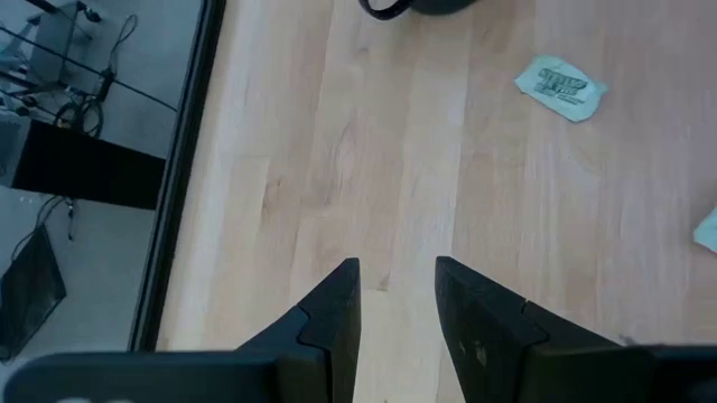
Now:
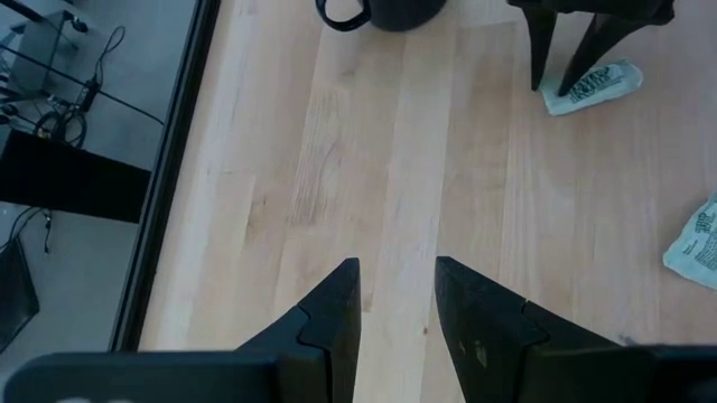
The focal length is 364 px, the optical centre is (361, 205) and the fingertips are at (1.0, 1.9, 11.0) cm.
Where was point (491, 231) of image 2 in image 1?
[510, 208]
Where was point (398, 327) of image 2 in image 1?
[415, 308]
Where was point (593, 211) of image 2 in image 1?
[619, 187]
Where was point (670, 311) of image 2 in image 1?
[702, 287]
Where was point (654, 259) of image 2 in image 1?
[685, 236]
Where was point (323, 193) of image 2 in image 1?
[338, 173]
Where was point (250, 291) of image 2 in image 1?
[266, 273]
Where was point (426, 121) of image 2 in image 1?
[443, 99]
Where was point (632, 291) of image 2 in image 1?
[660, 269]
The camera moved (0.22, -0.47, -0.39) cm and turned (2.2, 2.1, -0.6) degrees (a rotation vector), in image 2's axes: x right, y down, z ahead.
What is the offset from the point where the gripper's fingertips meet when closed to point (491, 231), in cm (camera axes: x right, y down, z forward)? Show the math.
Same point in image 1: (510, 208)
Lens distortion: small
With the camera's turn undone = (510, 208) rotated by (-2.2, -2.1, 0.6) degrees = (495, 223)
Disparity in y = 223 - 231 = -8 px, too small to triangulate
Estimated depth ≈ 27.1 cm
Right of the camera = (x - centre x) · depth / focal length = (491 - 361) · 27.1 / 364 = 9.7 cm
Down from the camera = (y - centre y) · depth / focal length = (231 - 205) · 27.1 / 364 = 1.9 cm
From the fingertips = (right, down, depth) - fingertips = (9.7, 1.9, 27.1) - (1.0, 1.9, 11.0) = (8.7, 0.0, 16.1) cm
Between the fingers? no
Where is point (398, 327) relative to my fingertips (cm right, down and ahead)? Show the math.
Same point in image 1: (415, 308)
Lens distortion: small
With the camera's turn undone = (415, 308) rotated by (-2.2, -2.1, 0.6) degrees = (401, 323)
Disparity in y = 323 - 327 = -4 px, too small to triangulate
Estimated depth ≈ 28.1 cm
Right of the camera = (x - centre x) · depth / focal length = (398 - 361) · 28.1 / 364 = 2.9 cm
Down from the camera = (y - centre y) · depth / focal length = (327 - 205) · 28.1 / 364 = 9.4 cm
From the fingertips = (right, down, depth) - fingertips = (2.9, 9.4, 28.1) - (1.0, 1.9, 11.0) = (1.9, 7.5, 17.1) cm
Between the fingers? no
